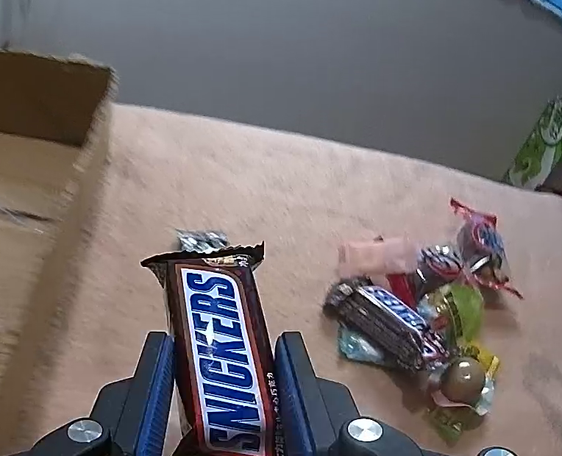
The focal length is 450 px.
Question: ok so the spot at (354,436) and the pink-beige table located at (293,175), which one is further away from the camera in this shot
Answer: pink-beige table located at (293,175)

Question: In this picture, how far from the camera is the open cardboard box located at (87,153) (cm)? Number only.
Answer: 18.9

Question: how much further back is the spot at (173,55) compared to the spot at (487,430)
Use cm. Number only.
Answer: 49.8

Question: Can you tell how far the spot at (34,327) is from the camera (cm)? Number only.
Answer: 14.9

